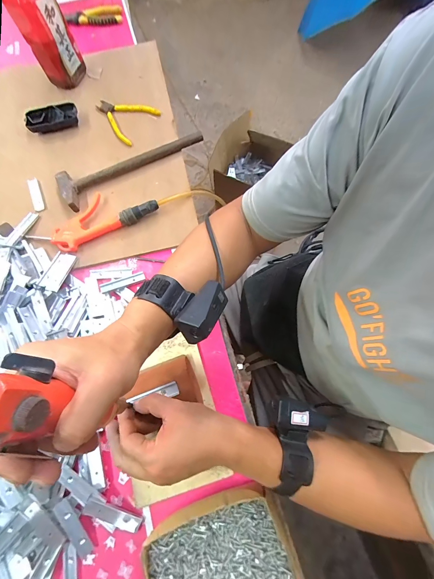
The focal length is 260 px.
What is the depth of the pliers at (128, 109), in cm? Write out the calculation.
Edges: (96, 107), (131, 141)
Actual span across the line of sight ≈ 11.3 cm
Apparent span = √((131 − 96)² + (141 − 107)²) = 49 px
Distance = focal length × actual span ÷ apparent span = 260 × 11.3 ÷ 49 = 60.0 cm
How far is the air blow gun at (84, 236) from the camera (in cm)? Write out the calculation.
Edges: (26, 237), (159, 203)
Actual span across the line of sight ≈ 26.4 cm
Apparent span = √((159 − 26)² + (237 − 203)²) = 137 px
Distance = focal length × actual span ÷ apparent span = 260 × 26.4 ÷ 137 = 50.1 cm
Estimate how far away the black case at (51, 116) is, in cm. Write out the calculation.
Edges: (25, 123), (77, 114)
Actual span across the line of sight ≈ 11.9 cm
Apparent span = √((77 − 25)² + (123 − 114)²) = 53 px
Distance = focal length × actual span ÷ apparent span = 260 × 11.9 ÷ 53 = 58.4 cm
